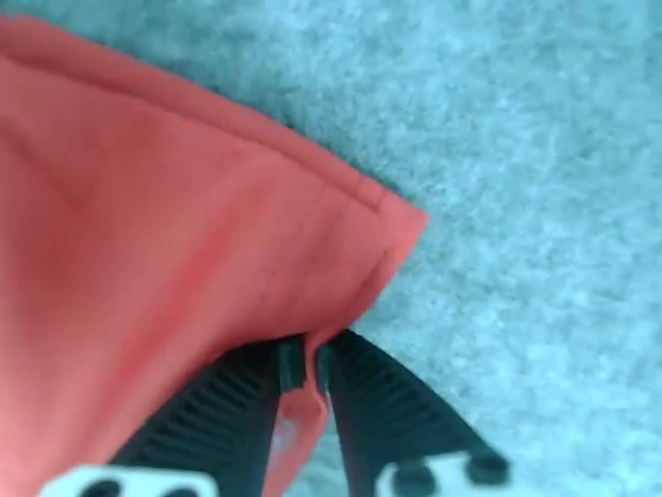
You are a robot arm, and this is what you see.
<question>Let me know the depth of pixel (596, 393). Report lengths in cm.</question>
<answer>13.1</answer>
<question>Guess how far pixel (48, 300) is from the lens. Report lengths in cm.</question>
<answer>11.3</answer>
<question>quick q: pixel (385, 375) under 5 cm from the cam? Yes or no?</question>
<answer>no</answer>
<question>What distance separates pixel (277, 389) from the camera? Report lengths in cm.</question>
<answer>11.7</answer>
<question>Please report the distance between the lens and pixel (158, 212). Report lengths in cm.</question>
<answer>10.7</answer>
